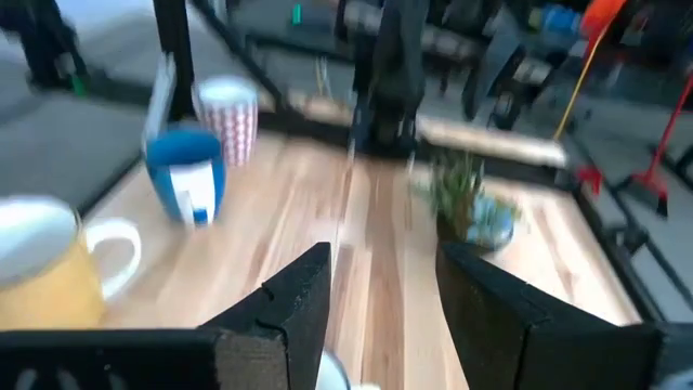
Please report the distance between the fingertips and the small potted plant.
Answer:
13.5 inches
